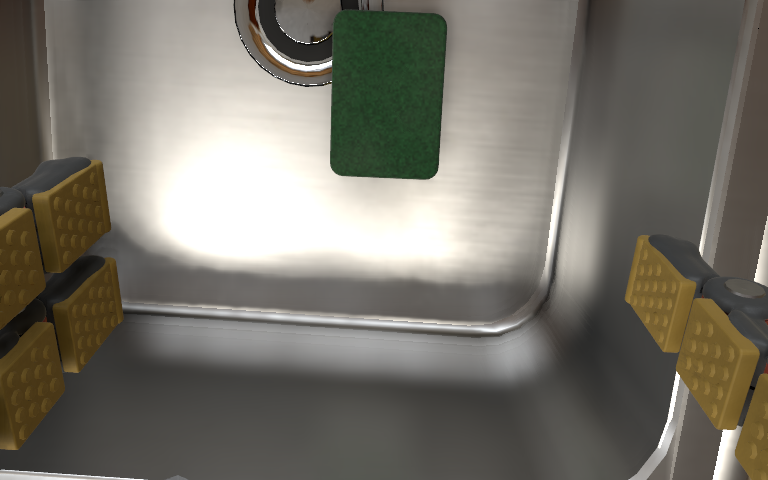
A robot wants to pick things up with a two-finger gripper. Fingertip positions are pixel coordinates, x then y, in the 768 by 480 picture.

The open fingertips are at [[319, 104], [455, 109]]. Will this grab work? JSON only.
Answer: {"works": true}

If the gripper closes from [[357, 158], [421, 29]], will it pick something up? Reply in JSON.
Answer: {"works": false, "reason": "too_narrow"}

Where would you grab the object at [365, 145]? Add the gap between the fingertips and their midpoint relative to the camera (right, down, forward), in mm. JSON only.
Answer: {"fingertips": [[318, 92], [458, 99]], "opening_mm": 86, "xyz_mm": [3, -89, 408]}

